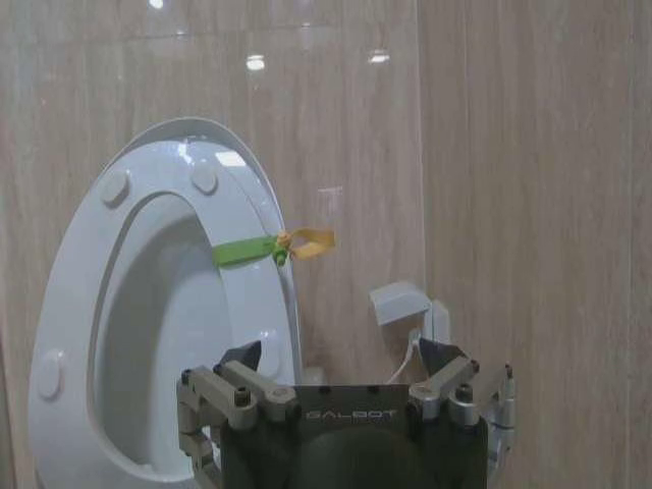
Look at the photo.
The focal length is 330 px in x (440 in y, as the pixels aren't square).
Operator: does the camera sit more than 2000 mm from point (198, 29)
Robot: No
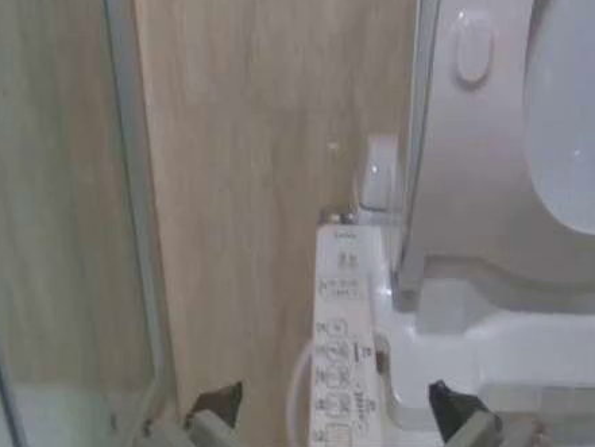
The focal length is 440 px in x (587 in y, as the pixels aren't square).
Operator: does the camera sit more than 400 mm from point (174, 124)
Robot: Yes
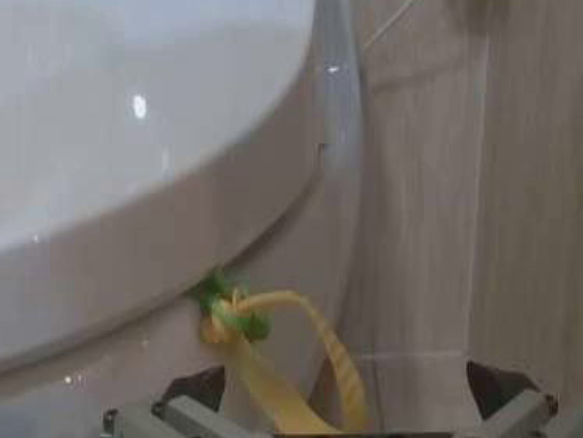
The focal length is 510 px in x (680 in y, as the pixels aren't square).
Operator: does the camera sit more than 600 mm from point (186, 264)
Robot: No
